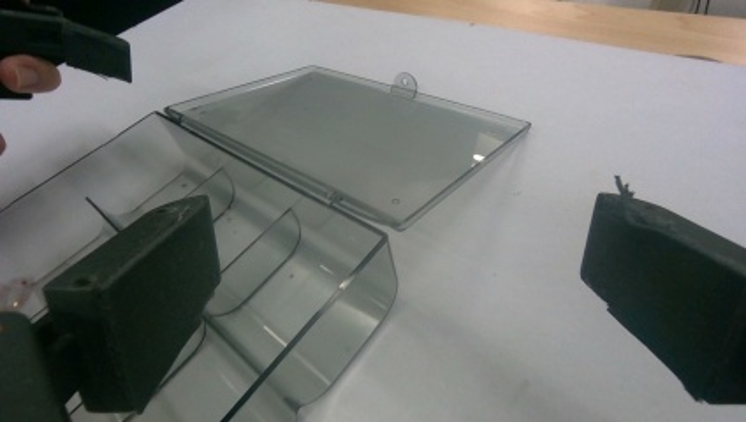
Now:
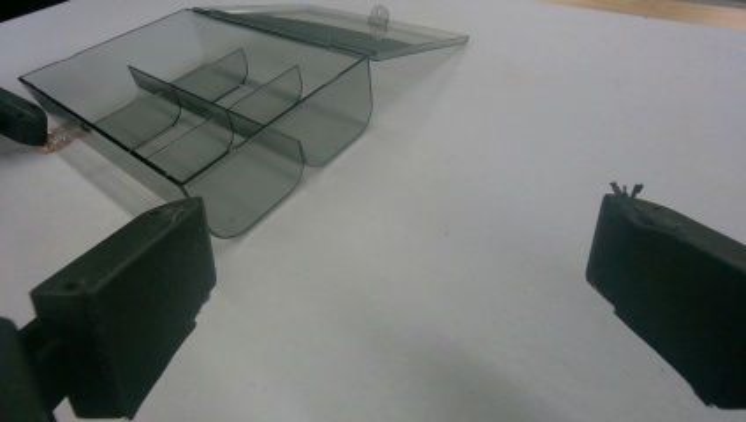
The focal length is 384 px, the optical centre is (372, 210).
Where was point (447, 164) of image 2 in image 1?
[517, 400]
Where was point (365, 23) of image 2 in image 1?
[386, 94]
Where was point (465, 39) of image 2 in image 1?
[525, 127]
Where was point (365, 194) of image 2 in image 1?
out of view
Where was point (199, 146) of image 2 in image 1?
hidden
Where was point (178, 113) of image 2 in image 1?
hidden
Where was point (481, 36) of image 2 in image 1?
[546, 118]
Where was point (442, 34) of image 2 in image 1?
[491, 112]
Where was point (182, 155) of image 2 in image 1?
hidden
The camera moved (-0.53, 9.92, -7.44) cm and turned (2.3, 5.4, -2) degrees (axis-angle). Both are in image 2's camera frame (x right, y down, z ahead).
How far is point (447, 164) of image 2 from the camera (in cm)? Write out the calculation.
Same point in image 1: (517, 400)
Lens distortion: small
With the camera's turn undone = (517, 400) rotated by (-2.3, -5.4, 2) degrees = (473, 418)
Parallax in y = 418 − 164 = 254 px
Pixels from centre = 418 − 210 = 208 px
Depth = (focal length × move down − pixels from centre × move ahead) ÷ parallax = (384 × 9.92 − 208 × (-7.44)) ÷ 254 = (3809.28 − (-1547.52)) ÷ 254 = 5356.8 ÷ 254 = 21.1 cm
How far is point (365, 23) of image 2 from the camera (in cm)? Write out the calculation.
Same point in image 1: (386, 94)
Lens distortion: small
With the camera's turn undone = (386, 94) rotated by (-2.3, -5.4, 2) degrees = (354, 111)
Parallax in y = 111 − 23 = 88 px
Pixels from centre = 111 − 210 = -99 px
Depth = (focal length × move down − pixels from centre × move ahead) ÷ parallax = (384 × 9.92 − (-99) × (-7.44)) ÷ 88 = (3809.28 − 736.56) ÷ 88 = 3072.72 ÷ 88 = 34.9 cm
